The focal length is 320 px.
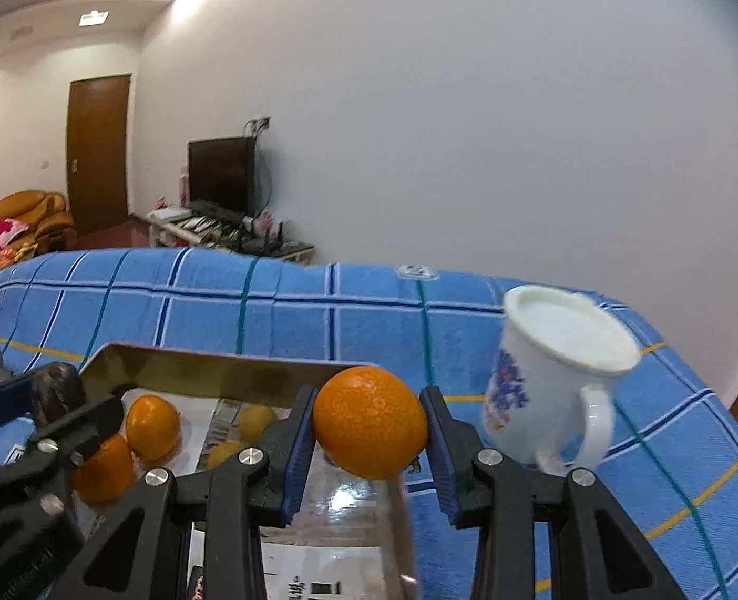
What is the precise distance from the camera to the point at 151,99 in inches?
93.72

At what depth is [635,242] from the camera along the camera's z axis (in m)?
0.749

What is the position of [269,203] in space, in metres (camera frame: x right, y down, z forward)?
(-0.543, -0.535, 1.666)

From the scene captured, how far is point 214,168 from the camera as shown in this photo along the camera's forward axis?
1.678 meters

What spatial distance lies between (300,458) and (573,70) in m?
1.197

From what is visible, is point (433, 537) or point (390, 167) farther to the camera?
point (390, 167)

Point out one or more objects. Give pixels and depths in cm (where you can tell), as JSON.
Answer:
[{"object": "orange", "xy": [370, 421], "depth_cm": 9.1}, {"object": "dark fruit", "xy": [56, 392]}, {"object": "white mug", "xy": [553, 381], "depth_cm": 15.0}]

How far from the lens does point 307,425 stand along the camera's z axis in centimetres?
9.5

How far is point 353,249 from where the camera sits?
4.716 ft

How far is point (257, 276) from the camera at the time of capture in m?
0.275

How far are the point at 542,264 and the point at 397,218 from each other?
0.590 m

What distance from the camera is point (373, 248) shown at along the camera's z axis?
4.510 feet

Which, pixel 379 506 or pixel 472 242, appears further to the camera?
pixel 472 242

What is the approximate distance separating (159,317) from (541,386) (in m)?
0.298

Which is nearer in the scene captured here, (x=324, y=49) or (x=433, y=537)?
(x=433, y=537)

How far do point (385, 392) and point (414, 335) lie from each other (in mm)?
167

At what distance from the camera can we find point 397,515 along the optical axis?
12.9 cm

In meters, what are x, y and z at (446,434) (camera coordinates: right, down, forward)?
(0.023, 0.039, 0.087)
